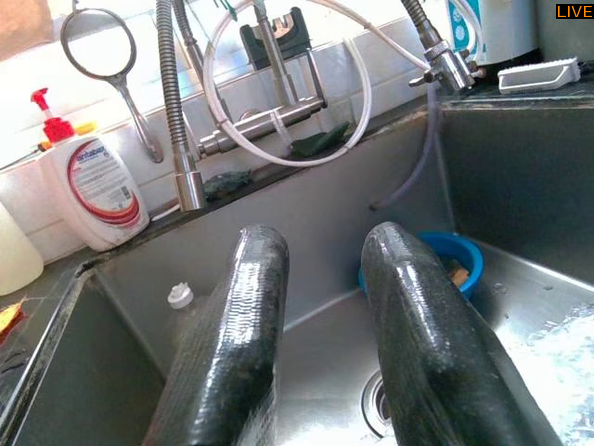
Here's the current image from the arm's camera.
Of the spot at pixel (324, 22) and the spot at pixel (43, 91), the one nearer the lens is the spot at pixel (43, 91).
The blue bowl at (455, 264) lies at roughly 518 mm from the camera.
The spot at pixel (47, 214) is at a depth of 461 mm.
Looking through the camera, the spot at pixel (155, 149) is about 493 mm away.
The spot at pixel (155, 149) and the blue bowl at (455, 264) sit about 441 mm from each other.
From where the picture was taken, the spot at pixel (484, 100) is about 465 mm away.
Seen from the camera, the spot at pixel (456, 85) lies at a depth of 374 mm.
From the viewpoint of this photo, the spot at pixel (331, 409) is 420 mm away.
